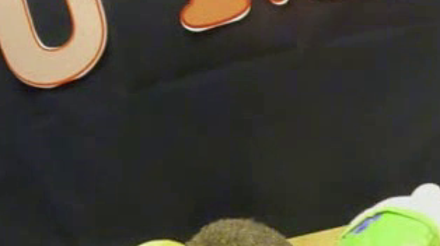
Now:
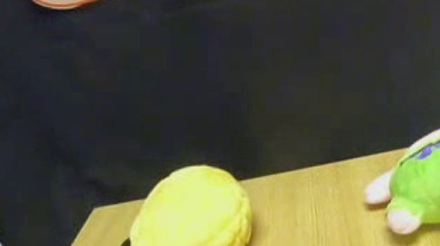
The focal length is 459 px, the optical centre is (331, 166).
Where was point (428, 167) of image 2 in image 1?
[363, 241]
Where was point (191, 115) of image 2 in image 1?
[171, 188]
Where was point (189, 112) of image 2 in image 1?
[165, 185]
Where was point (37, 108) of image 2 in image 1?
[29, 179]
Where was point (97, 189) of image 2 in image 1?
out of view
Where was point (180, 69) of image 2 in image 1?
[153, 143]
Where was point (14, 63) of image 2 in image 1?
[6, 136]
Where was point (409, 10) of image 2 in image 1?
[368, 75]
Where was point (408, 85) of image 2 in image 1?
[375, 152]
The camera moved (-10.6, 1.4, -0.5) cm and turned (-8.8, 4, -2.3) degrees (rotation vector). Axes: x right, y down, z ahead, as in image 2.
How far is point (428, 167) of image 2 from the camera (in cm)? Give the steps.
Same point in image 1: (363, 241)
Lens distortion: too large to triangulate
Depth by eye ~ 49.1 cm
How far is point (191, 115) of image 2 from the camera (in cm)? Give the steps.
Same point in image 1: (171, 188)
Lens distortion: too large to triangulate
Depth by eye ~ 77.6 cm
